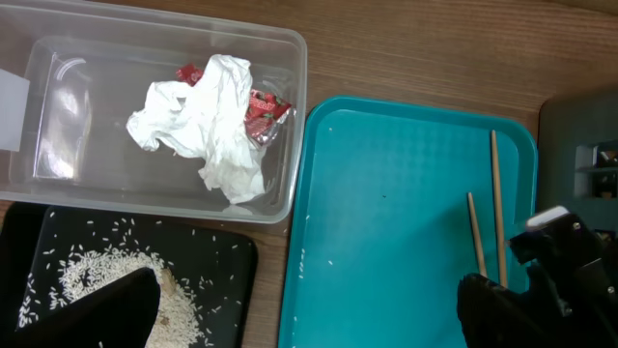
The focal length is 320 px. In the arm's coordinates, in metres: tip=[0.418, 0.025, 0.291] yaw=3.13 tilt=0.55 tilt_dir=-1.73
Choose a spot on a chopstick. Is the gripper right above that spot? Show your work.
Chopstick: at (470, 199)
Spot straight below the gripper: (286, 222)
Error right in the picture: about 0.236 m
Error up in the picture: about 0.031 m
Picture right, in the arm's axes = (cos(yaw), sin(yaw)) = (cos(3.13), sin(3.13)) = (-1.000, 0.012)
Picture up, in the arm's axes = (-sin(yaw), cos(yaw)) = (-0.012, -1.000)
Move = error right * picture right + error up * picture up = 0.236 * (-1.000, 0.012) + 0.031 * (-0.012, -1.000) = (-0.236, -0.028) m
Goal = tip + move = (0.418, 0.025) + (-0.236, -0.028) = (0.182, -0.003) m
Distance to move = sqrt((-0.236)^2 + (-0.028)^2) = 0.238 m
Lined up (within 0.02 m)? 0.238 >= 0.02, so no
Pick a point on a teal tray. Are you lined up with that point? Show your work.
Teal tray: at (396, 159)
Spot straight below the gripper: (286, 222)
Error right in the picture: about 0.138 m
Error up in the picture: about 0.081 m
Picture right, in the arm's axes = (cos(yaw), sin(yaw)) = (cos(3.13), sin(3.13)) = (-1.000, 0.012)
Picture up, in the arm's axes = (-sin(yaw), cos(yaw)) = (-0.012, -1.000)
Move = error right * picture right + error up * picture up = 0.138 * (-1.000, 0.012) + 0.081 * (-0.012, -1.000) = (-0.139, -0.079) m
Goal = tip + move = (0.418, 0.025) + (-0.139, -0.079) = (0.279, -0.054) m
Distance to move = sqrt((-0.139)^2 + (-0.079)^2) = 0.160 m
Lined up (within 0.02 m)? 0.160 >= 0.02, so no
